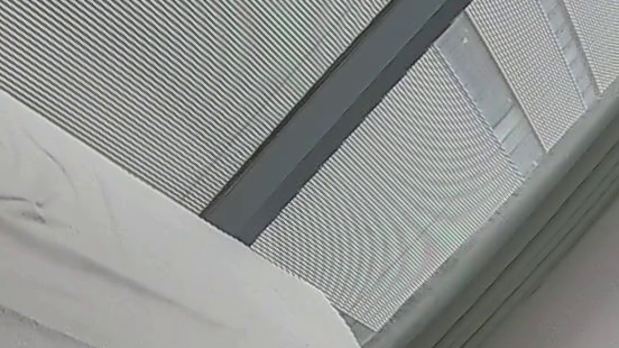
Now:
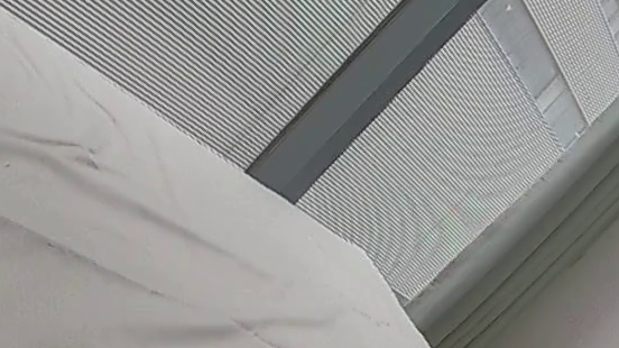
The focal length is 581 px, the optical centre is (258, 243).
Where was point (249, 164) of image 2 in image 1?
[205, 206]
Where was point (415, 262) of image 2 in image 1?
[376, 295]
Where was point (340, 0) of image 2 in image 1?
[291, 43]
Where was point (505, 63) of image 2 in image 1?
[462, 95]
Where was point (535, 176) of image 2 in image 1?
[490, 210]
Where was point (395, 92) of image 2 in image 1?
[347, 133]
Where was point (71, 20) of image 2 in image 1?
[23, 68]
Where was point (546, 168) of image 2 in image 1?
[501, 202]
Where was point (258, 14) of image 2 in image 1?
[209, 58]
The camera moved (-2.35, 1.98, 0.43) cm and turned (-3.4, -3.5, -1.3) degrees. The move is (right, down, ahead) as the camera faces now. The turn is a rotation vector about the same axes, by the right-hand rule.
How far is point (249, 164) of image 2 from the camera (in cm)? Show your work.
Match in image 1: (205, 206)
Lens distortion: small
Corrected for the turn = (205, 206) rotated by (3.4, 3.5, 1.3) degrees = (242, 171)
Parallax in x = 242 - 249 = -7 px, too small to triangulate
Estimated depth ~ 154.4 cm
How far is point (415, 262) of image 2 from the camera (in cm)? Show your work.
Match in image 1: (376, 295)
Lens distortion: small
Corrected for the turn = (376, 295) rotated by (3.4, 3.5, 1.3) degrees = (412, 264)
Parallax in x = 412 - 415 = -3 px, too small to triangulate
Estimated depth ~ 184.0 cm
